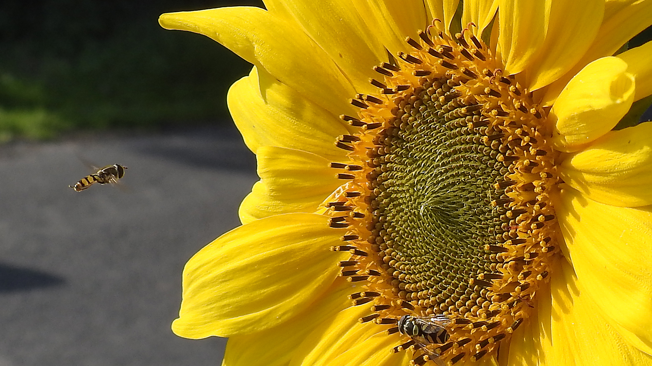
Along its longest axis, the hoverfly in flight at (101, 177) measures 1.2 centimeters.
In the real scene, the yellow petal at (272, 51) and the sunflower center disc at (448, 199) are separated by 3.9 centimeters, point to point.
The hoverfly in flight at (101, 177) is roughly 0.3 centimeters across.
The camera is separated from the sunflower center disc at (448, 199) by 19.1 centimeters.
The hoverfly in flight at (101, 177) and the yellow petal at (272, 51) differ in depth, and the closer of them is the yellow petal.
